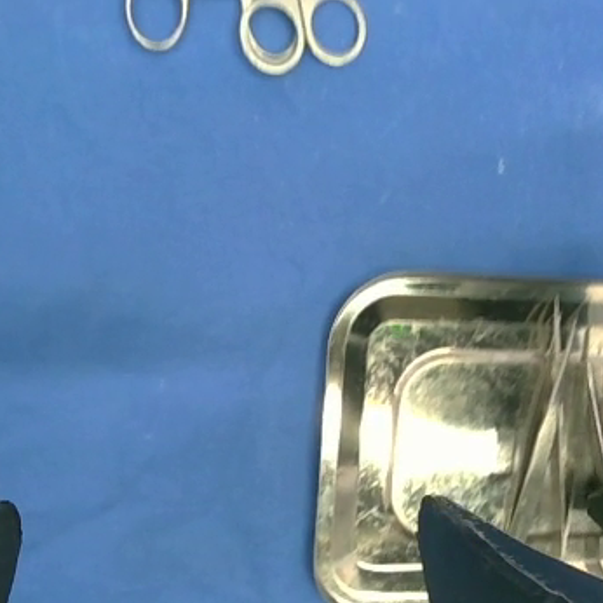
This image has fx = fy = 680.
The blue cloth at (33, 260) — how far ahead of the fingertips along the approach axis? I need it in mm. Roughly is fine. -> 144 millimeters.
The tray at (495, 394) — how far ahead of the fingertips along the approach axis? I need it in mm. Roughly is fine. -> 131 millimeters.
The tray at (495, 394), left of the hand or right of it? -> Right.
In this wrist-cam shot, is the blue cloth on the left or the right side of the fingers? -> Left.
